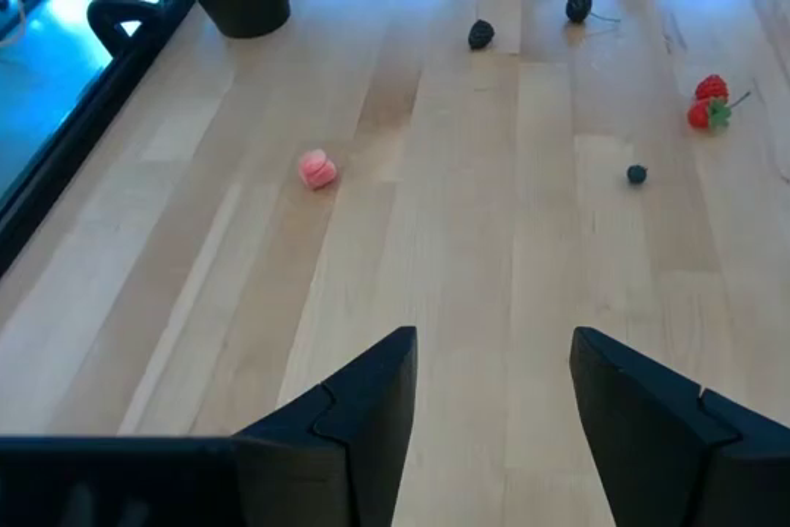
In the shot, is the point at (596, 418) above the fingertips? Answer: No.
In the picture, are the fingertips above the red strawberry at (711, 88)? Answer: No.
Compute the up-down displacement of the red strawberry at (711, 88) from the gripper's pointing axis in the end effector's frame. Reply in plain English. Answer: Just 6.2 centimeters up.
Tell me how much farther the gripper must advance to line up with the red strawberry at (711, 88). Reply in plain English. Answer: It's 32.2 centimeters.
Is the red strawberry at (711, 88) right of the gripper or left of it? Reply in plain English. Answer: Right, judging by the image.
